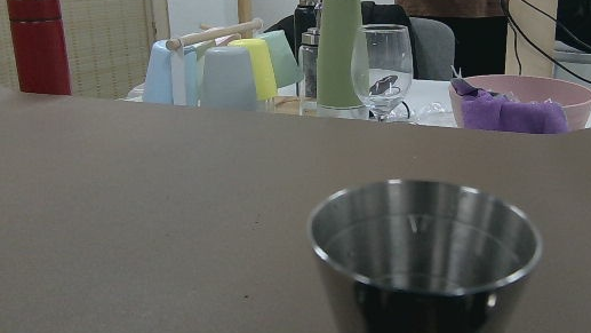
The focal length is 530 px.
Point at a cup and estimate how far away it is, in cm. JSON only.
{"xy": [425, 263], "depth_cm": 13.5}
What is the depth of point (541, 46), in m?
1.083
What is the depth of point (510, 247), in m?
0.119
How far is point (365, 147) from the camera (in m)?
0.496
